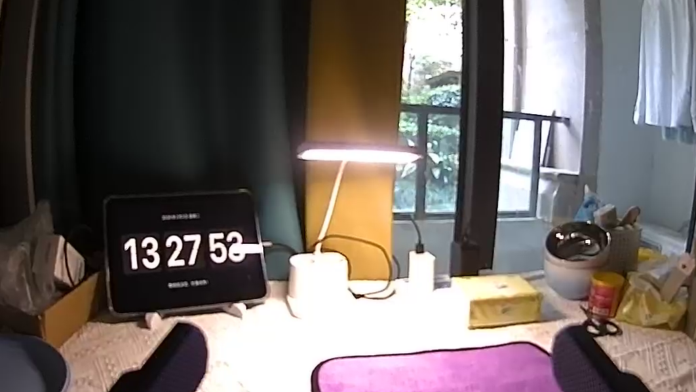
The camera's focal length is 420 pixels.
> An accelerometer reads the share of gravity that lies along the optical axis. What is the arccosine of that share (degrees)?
80
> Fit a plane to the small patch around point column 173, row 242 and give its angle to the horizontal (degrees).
61
